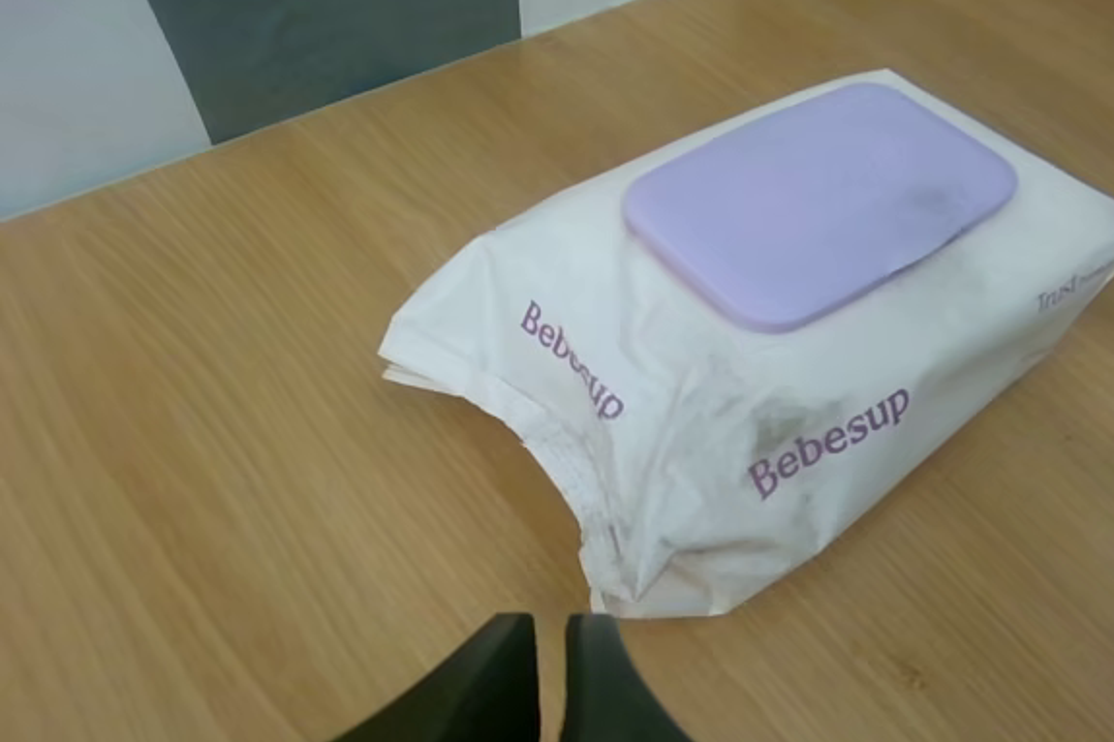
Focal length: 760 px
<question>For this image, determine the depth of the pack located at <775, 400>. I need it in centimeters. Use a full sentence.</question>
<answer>Along the camera's viewing axis, the pack located at <775, 400> is 18.2 cm out.</answer>
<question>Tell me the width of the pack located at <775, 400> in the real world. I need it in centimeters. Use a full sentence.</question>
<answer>To fit around the pack located at <775, 400>, the fingers should spread 12.1 cm.</answer>
